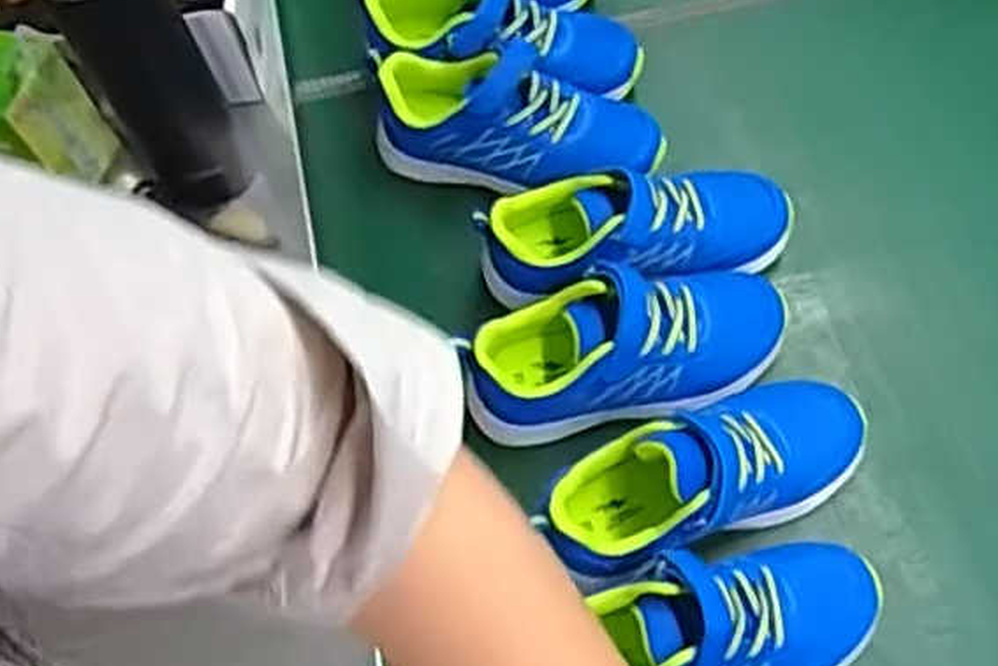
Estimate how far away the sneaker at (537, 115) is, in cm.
72.7
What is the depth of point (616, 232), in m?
0.66
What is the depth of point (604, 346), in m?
0.61
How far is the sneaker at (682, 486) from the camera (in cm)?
61.5
